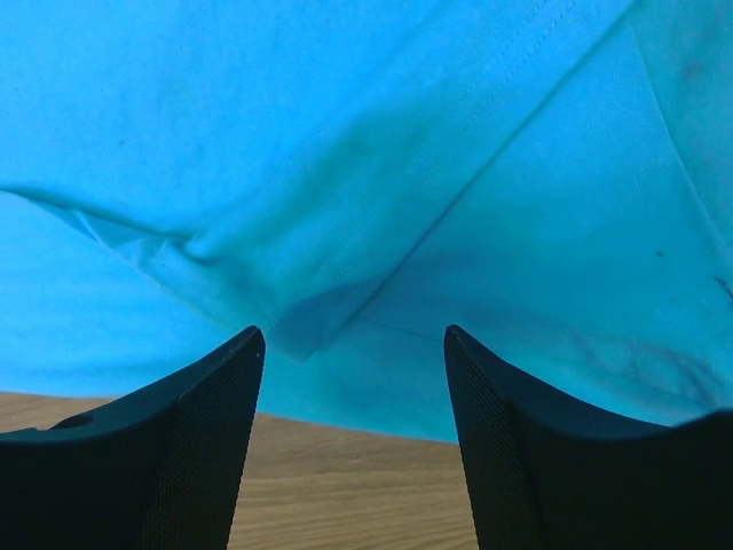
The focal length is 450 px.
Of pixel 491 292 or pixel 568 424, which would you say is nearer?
pixel 568 424

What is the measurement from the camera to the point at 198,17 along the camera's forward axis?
158mm

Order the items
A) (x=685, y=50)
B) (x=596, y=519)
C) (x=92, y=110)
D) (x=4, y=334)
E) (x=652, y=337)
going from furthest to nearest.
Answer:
1. (x=4, y=334)
2. (x=92, y=110)
3. (x=652, y=337)
4. (x=685, y=50)
5. (x=596, y=519)

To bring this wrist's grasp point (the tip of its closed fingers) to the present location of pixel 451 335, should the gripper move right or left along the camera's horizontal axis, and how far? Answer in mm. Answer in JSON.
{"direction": "right", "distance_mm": 33}

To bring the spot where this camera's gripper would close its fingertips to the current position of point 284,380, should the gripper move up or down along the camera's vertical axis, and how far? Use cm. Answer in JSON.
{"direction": "down", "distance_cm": 2.5}

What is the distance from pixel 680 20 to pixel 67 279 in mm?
255

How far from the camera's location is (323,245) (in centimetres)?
17.2

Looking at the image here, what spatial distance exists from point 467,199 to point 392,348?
6.4 cm

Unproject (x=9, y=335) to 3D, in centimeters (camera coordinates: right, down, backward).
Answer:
(-18.6, 3.0, -22.9)

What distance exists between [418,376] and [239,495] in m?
0.12

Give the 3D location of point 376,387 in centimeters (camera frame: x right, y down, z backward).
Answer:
(0.3, 4.5, -18.4)

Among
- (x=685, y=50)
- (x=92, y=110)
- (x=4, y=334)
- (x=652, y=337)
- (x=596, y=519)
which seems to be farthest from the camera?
(x=4, y=334)

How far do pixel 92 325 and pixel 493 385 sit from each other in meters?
0.20

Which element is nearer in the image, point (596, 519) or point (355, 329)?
point (596, 519)

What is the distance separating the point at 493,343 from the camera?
0.544ft

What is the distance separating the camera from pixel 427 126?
0.15m

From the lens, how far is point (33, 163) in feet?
0.64

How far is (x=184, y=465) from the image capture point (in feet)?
0.29

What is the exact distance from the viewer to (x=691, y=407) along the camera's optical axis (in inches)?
6.08

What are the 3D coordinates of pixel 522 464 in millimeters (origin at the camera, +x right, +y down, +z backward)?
(26, 31, -75)

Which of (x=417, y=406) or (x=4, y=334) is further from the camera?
(x=4, y=334)

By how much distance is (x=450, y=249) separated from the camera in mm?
160

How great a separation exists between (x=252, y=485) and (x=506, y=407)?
17.6cm

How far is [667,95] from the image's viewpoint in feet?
0.43

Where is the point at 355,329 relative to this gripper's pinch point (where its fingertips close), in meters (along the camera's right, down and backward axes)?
(0.001, 0.001, -0.029)

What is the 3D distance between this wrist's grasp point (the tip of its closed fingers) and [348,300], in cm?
2.8

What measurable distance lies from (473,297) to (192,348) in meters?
0.13
